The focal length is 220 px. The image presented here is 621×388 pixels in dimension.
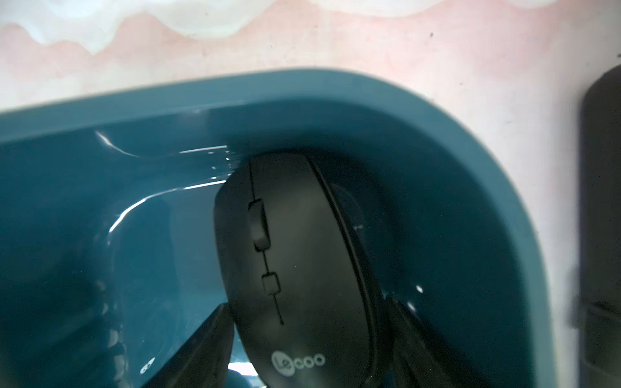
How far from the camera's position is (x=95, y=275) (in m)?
0.10

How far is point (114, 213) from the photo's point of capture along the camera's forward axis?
99mm

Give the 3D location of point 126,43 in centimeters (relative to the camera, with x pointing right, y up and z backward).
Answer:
(-8.6, 6.5, -10.3)

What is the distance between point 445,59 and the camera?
0.343 ft

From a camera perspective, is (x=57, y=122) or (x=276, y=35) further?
(x=276, y=35)

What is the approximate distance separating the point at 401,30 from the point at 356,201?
7.9 cm

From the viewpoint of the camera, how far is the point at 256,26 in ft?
0.34

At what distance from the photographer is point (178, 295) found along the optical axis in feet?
0.35

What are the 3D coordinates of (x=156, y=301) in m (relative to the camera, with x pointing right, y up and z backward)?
(-0.074, -0.051, -0.107)

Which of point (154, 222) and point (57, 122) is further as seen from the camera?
point (154, 222)

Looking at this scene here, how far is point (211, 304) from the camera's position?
0.11m

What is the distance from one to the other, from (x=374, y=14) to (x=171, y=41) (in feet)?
0.32

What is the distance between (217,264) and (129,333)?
5.4 centimetres

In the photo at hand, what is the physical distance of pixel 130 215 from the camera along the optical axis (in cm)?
10.2

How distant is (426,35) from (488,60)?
3.3 cm

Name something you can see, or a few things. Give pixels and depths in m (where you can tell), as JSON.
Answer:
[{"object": "black Lecoo mouse", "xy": [296, 252]}, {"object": "teal tub", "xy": [435, 113], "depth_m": 0.043}]

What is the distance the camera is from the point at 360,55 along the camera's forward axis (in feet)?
0.34
